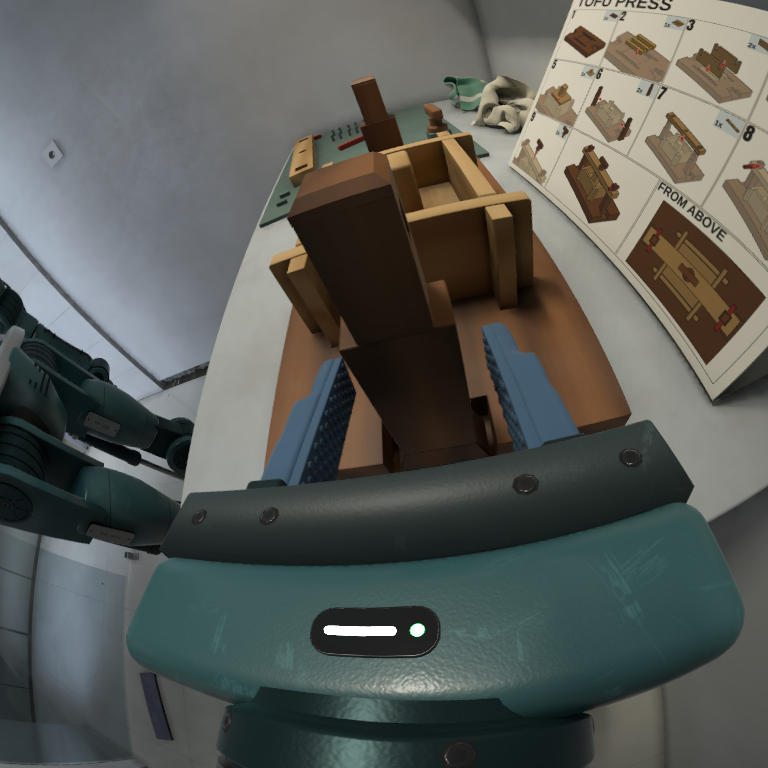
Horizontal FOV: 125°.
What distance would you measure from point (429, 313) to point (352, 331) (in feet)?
0.081

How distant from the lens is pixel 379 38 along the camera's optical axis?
0.642m

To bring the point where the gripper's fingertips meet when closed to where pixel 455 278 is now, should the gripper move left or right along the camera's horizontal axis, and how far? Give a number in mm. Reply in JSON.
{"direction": "right", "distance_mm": 34}

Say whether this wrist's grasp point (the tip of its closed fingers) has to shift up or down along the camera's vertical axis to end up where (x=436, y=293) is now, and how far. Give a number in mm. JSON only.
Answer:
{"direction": "up", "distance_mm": 21}

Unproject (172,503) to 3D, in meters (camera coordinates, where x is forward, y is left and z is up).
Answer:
(0.491, 0.355, -0.200)

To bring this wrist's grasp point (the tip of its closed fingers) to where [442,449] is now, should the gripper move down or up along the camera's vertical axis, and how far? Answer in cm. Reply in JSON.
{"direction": "down", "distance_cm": 4.5}

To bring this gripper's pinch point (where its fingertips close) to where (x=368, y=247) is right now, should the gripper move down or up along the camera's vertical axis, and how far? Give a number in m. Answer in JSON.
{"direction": "up", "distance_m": 0.024}

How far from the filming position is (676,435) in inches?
6.83

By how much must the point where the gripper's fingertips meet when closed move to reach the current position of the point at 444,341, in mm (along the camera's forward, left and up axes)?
(-38, -6, 4)

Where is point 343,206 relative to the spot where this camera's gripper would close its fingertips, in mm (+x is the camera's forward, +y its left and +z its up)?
(-77, 23, 31)

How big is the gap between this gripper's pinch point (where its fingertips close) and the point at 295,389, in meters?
0.115

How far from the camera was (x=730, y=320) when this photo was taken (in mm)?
153

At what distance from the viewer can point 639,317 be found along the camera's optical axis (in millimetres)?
230

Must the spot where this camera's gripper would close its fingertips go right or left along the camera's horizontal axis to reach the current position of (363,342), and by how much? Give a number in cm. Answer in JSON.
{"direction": "left", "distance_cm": 2.0}

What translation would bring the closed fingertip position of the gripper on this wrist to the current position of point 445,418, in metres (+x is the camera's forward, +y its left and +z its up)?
(0.004, -0.014, -0.026)

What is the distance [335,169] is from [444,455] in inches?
6.01

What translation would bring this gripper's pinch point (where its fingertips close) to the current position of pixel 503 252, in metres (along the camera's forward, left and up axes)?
(0.036, -0.056, 0.067)

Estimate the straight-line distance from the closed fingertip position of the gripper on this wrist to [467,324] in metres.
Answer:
0.089

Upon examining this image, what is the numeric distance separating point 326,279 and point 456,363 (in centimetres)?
5.7

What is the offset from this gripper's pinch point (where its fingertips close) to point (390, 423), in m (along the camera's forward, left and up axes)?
(0.006, 0.011, -0.028)
